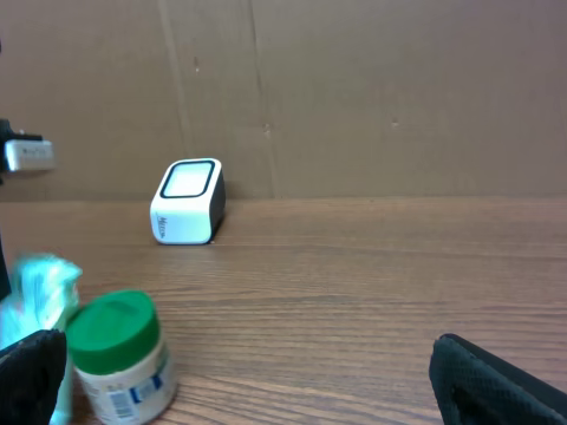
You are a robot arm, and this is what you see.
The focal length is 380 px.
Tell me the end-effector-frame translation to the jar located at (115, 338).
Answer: Go 9.3 cm to the left, 11.6 cm down and 12.9 cm forward.
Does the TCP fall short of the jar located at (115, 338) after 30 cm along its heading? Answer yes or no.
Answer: No
